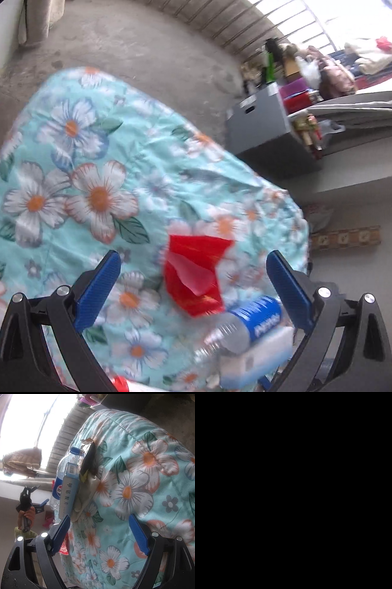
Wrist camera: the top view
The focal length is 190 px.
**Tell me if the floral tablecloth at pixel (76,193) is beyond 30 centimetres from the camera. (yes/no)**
No.

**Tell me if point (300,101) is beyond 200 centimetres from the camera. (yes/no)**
No.

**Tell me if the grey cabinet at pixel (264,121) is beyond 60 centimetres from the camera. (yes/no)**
Yes.

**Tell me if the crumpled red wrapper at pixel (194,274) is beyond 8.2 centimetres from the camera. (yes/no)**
Yes.

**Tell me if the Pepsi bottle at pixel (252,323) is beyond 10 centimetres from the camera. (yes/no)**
Yes.

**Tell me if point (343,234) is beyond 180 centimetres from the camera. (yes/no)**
No.

